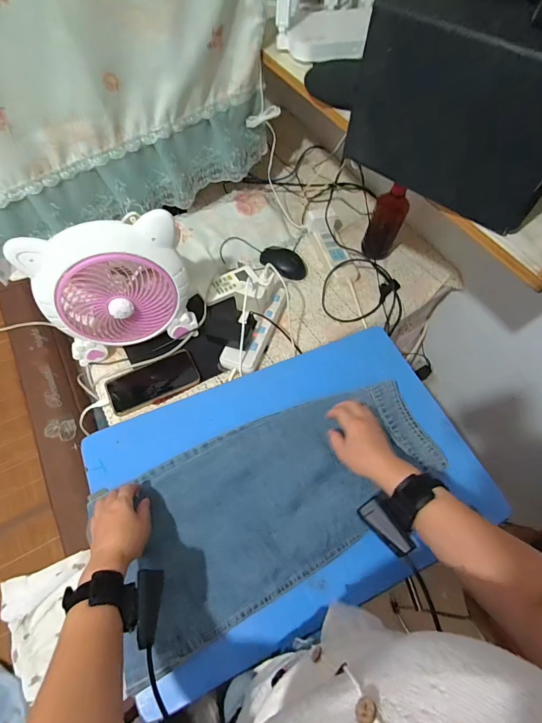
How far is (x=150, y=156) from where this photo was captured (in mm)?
716

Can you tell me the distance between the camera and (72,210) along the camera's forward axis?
71.0 cm

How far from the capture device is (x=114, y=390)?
80.8cm

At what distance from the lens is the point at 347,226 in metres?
0.946

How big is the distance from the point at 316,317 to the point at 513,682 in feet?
2.093

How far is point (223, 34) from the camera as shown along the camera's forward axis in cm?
63.1

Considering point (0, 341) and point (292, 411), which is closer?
point (292, 411)

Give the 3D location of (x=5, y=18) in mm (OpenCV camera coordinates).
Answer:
(-350, -451, 485)

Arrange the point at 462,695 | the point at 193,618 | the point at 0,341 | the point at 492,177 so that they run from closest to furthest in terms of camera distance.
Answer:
the point at 462,695, the point at 492,177, the point at 193,618, the point at 0,341

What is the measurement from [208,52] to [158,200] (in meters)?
0.277

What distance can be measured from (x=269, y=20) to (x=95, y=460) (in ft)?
2.673

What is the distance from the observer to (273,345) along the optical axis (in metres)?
0.730

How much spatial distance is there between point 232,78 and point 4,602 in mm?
1117

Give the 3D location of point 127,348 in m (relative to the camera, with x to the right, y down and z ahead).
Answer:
(-0.280, -0.023, 0.712)

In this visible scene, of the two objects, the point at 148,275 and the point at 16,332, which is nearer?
the point at 148,275

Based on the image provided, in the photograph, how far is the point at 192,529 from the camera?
53.5 centimetres

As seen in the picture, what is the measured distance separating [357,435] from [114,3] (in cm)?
70.8

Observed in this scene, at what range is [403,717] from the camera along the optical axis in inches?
7.56

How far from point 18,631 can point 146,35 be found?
3.555 ft

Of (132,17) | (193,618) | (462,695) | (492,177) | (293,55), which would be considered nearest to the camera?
(462,695)

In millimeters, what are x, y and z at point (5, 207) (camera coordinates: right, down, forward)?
(-463, -268, 637)

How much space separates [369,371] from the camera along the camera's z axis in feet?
2.286

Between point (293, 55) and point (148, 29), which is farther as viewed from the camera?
point (293, 55)
